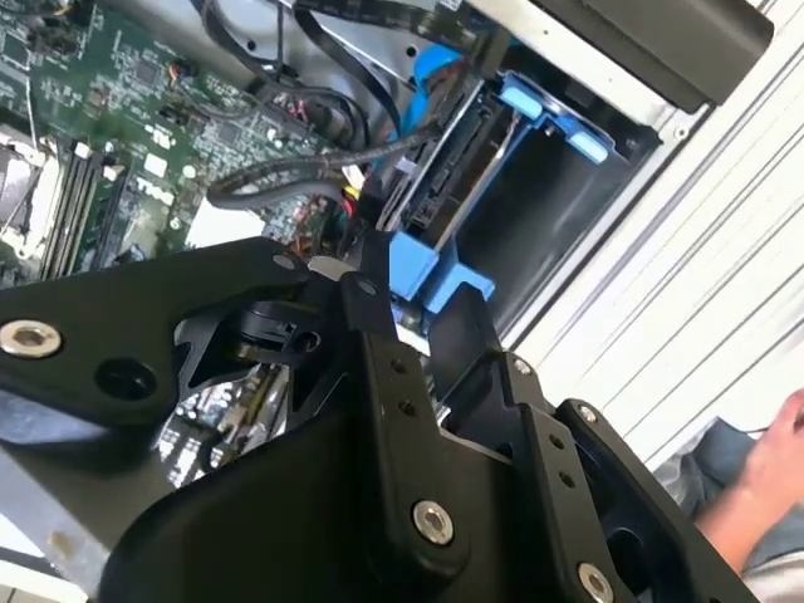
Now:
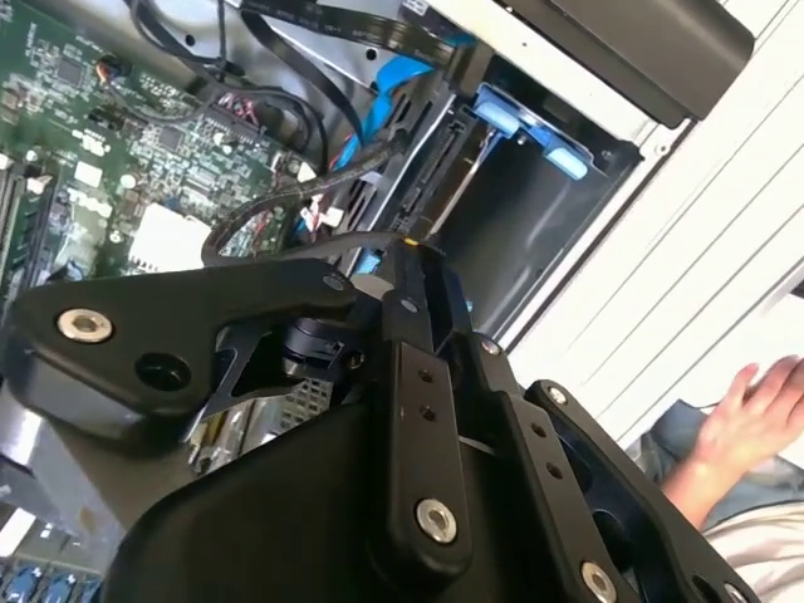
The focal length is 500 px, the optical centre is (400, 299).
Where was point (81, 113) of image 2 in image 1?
[153, 110]
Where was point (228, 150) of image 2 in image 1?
[279, 145]
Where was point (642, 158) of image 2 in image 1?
[661, 142]
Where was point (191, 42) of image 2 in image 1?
[252, 47]
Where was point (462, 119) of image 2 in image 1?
[489, 106]
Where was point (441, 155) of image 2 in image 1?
[469, 139]
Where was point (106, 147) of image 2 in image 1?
[172, 141]
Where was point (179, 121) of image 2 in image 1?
[237, 118]
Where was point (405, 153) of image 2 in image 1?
[436, 140]
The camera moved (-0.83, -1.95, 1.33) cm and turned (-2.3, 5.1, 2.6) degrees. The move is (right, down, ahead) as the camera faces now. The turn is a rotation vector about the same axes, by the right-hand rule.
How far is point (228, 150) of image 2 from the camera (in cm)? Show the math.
In image 1: (279, 145)
Lens distortion: small
Corrected for the turn = (279, 145) rotated by (2.3, -5.1, -2.6) degrees = (221, 125)
Shift in y = 125 - 150 = -25 px
Pixels from centre = 125 - 299 = -174 px
Depth = (focal length × move down - pixels from centre × move ahead) / shift = (500 × (-1.95) - (-174) × 1.33) / (-25) = (-975 - (-231.42)) / (-25) = -743.58 / (-25) = 29.7 cm
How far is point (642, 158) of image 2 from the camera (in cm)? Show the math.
In image 1: (661, 142)
Lens distortion: small
Corrected for the turn = (661, 142) rotated by (2.3, -5.1, -2.6) degrees = (602, 116)
Shift in y = 116 - 158 = -42 px
Pixels from centre = 116 - 299 = -183 px
Depth = (focal length × move down - pixels from centre × move ahead) / shift = (500 × (-1.95) - (-183) × 1.33) / (-42) = (-975 - (-243.39)) / (-42) = -731.61 / (-42) = 17.4 cm
